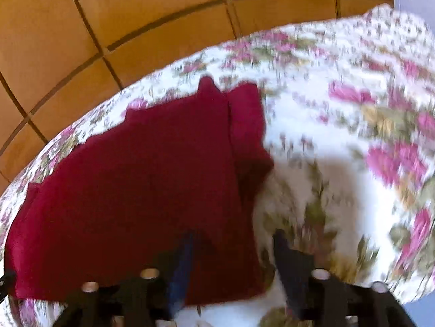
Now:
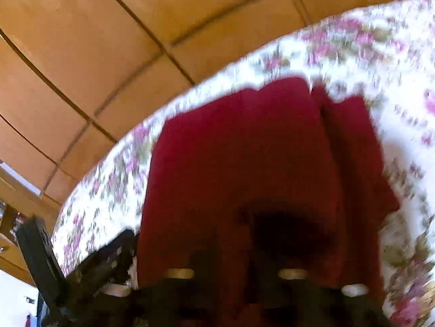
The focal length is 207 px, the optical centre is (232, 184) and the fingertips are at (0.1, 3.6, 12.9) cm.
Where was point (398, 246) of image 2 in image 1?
[283, 212]
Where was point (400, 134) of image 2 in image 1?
[295, 115]
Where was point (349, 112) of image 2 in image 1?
[236, 97]
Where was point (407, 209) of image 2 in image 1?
[294, 177]
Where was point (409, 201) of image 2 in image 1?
[298, 170]
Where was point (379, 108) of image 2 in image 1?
[276, 96]
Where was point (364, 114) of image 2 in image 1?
[255, 96]
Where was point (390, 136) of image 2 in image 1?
[282, 117]
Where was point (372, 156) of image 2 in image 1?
[252, 130]
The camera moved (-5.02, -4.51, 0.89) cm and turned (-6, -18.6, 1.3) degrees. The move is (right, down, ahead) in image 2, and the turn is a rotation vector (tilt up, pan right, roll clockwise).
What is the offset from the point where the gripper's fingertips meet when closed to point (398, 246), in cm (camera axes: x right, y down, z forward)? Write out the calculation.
In image 1: (283, 212)
Lens distortion: too large to triangulate
Estimated depth: about 12.1 cm
Right of the camera: about 13.4 cm
Down from the camera: about 4.9 cm
From the fingertips = (right, down, depth) - fingertips = (13.4, 4.9, 12.1) - (0.1, 3.6, 12.9) = (13.3, 1.3, -0.8) cm
Between the fingers? no
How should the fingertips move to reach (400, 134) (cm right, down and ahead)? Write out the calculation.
In image 1: (295, 115)
Lens distortion: too large to triangulate
Estimated depth: about 15.9 cm
Right of the camera: about 17.6 cm
Down from the camera: about -5.2 cm
From the fingertips = (right, down, depth) - fingertips = (17.6, -5.2, 15.9) - (0.1, 3.6, 12.9) = (17.5, -8.8, 3.0) cm
Between the fingers? no
